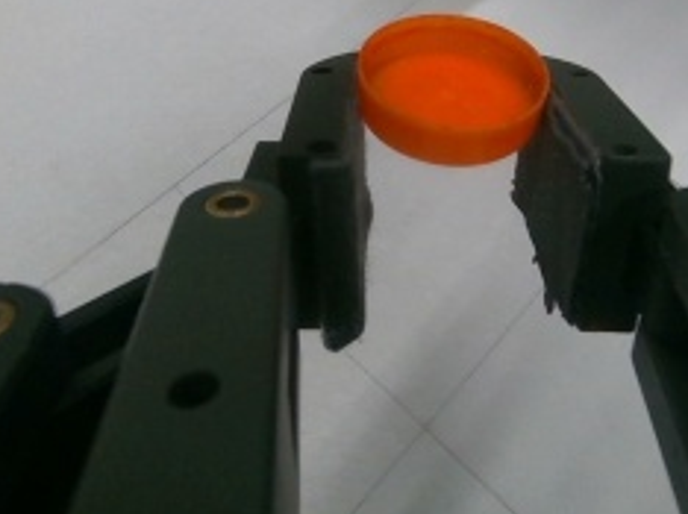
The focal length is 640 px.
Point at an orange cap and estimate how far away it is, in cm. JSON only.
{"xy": [454, 89], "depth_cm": 11.2}
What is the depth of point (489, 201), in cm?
17.5
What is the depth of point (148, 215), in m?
0.170
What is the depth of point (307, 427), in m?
0.142
